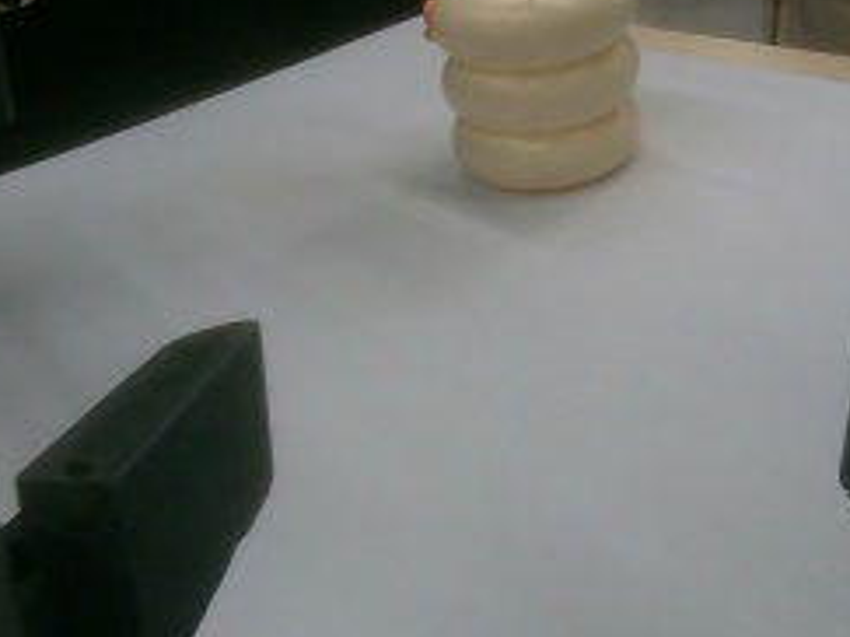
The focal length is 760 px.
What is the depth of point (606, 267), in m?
0.336
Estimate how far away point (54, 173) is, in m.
0.519
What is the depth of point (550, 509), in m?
0.236
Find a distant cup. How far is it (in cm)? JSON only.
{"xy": [543, 75], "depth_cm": 36.1}
